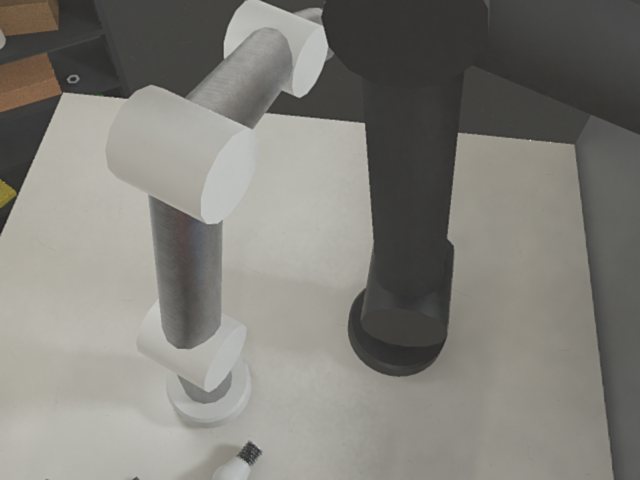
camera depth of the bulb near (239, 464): 31.4 inches
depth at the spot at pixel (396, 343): 32.6 inches
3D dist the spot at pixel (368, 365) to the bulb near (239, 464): 8.6 inches
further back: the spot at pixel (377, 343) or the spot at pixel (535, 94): the spot at pixel (535, 94)
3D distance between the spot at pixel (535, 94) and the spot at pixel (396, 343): 56.9 inches
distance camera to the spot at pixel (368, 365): 35.3 inches
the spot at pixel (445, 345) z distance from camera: 36.4 inches
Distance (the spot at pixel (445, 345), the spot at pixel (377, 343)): 4.2 inches
